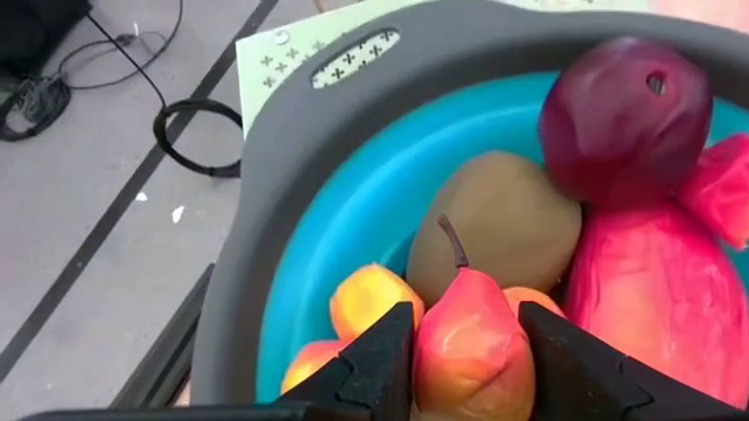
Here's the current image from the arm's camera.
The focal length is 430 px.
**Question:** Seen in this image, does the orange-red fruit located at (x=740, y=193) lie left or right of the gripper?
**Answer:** right

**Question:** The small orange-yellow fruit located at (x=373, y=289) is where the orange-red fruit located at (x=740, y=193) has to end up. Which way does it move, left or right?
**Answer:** left

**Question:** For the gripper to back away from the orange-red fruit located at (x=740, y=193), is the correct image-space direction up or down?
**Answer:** down

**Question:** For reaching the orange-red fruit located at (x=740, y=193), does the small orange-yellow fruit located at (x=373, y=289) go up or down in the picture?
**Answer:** up

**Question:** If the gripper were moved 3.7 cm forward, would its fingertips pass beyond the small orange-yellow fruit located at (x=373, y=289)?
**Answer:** yes

